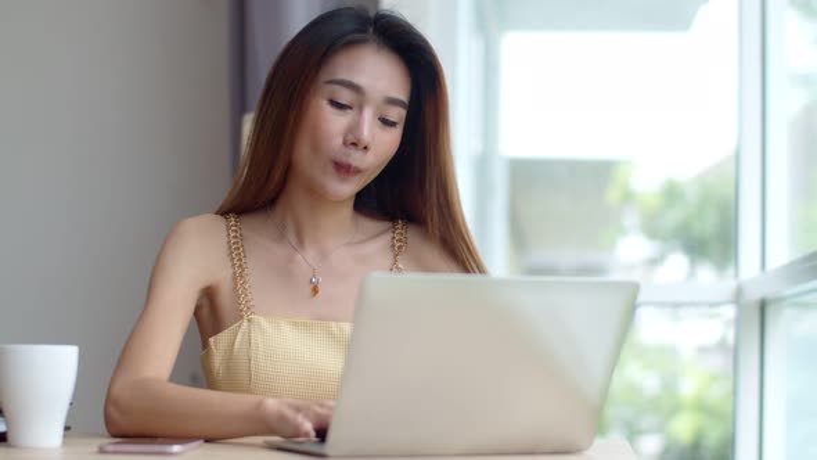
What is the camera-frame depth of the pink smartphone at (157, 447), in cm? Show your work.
Edge pixels: (98, 447), (198, 447)
Actual span across the view ≈ 11.6 cm
Apparent span = 198 - 98 = 100 px
Focal length ≈ 2020 px
Distance = focal length · actual span / apparent span = 2020 · 11.6 / 100 = 234.3 cm
